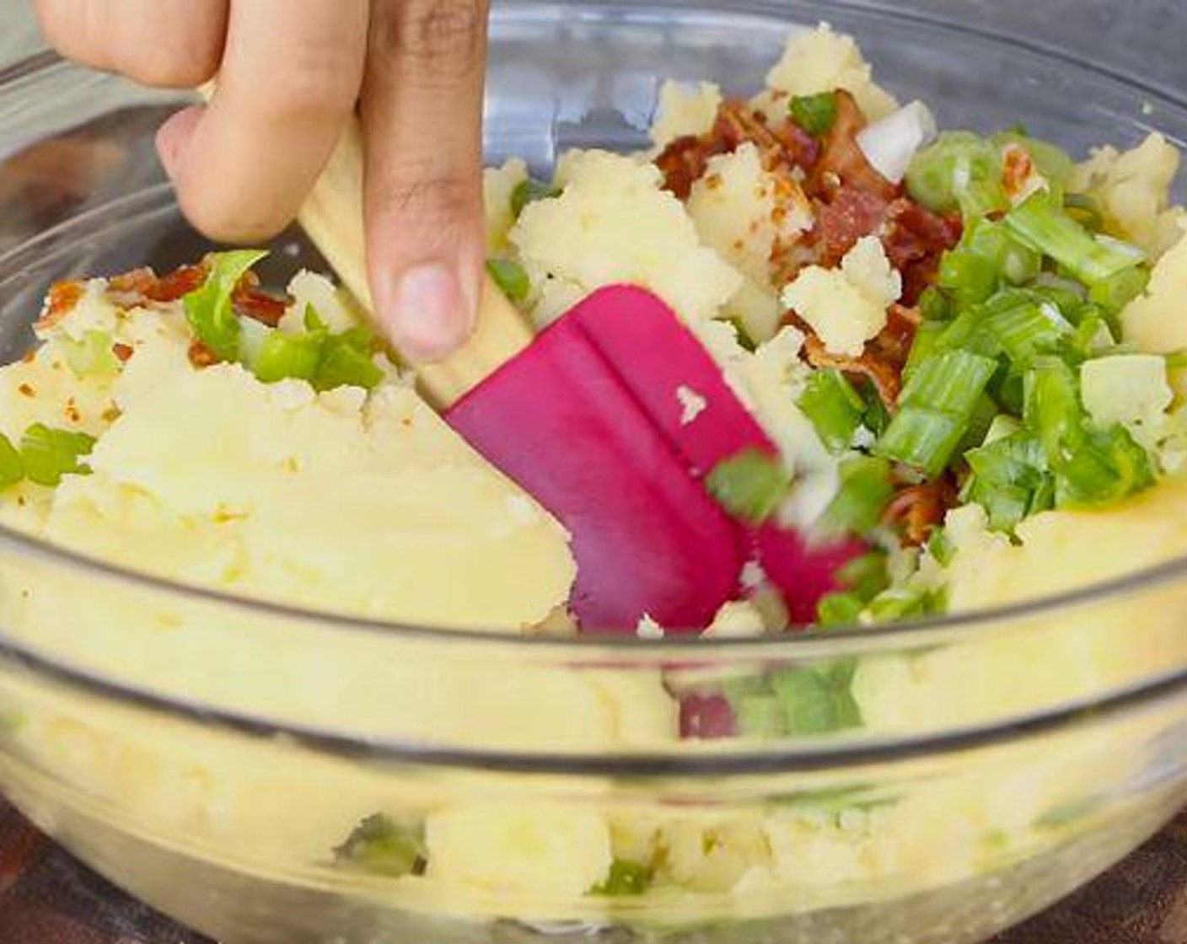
Q: how wide would u say the chopped onion located at (898, 139) is
Roughly is fine.
A: 0.01 m, roughly.
Q: Does the chopped green onion located at (1070, 241) have a width larger than 0.02 m? Return a boolean.
A: False
Q: Estimate how far from the lens the chopped green onion located at (1070, 241) is. Roughly is fine.
A: Close to 0.58 m.
